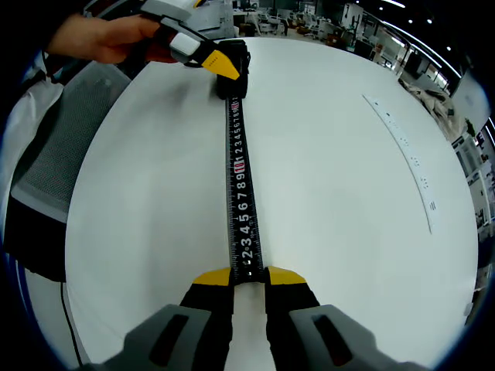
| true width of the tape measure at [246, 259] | 0.9 inches |
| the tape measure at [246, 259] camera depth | 4.5 inches |
